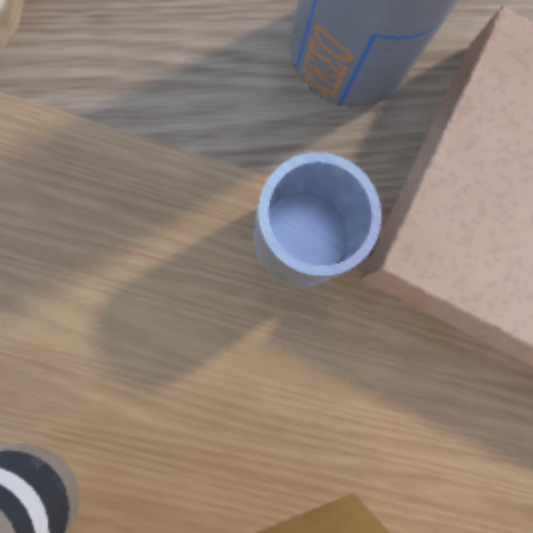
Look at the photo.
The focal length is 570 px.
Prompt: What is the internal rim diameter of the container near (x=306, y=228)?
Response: 4 centimeters

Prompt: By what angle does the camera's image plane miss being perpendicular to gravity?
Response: 9°

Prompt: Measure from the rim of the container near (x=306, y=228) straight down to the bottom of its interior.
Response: 4 centimeters

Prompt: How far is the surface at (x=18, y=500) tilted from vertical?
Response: 0°

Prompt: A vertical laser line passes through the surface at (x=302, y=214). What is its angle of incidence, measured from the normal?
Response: 0°

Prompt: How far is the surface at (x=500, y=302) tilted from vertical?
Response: 90°

